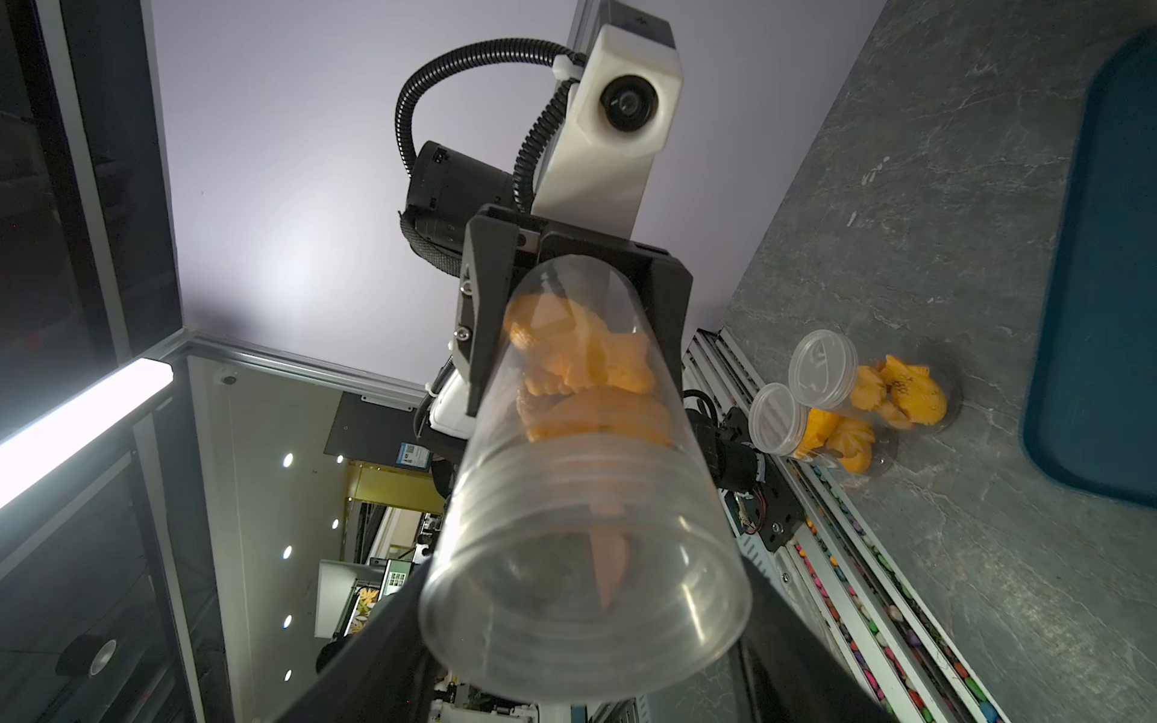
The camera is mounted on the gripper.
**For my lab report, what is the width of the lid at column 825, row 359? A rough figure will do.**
~6cm

